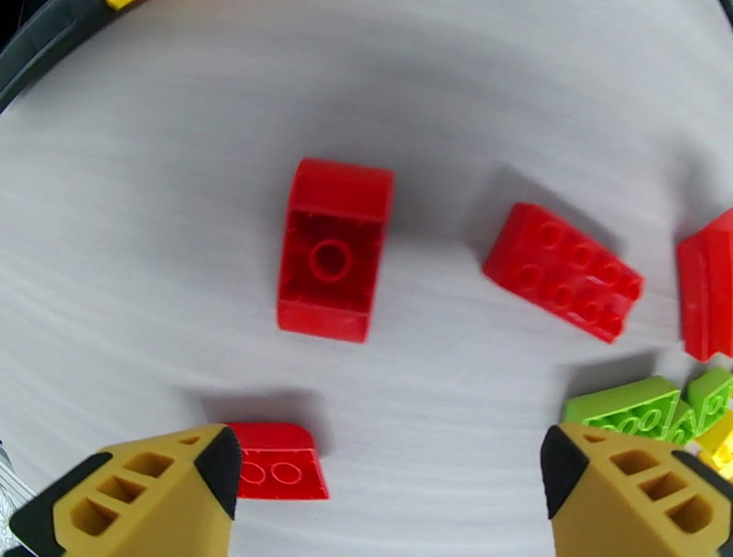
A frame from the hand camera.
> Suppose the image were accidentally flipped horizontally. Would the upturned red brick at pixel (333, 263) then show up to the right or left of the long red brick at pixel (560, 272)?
right
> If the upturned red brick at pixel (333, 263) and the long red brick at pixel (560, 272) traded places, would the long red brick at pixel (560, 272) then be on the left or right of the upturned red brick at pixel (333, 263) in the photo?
left
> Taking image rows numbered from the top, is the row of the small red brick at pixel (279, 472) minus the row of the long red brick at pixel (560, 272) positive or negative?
positive
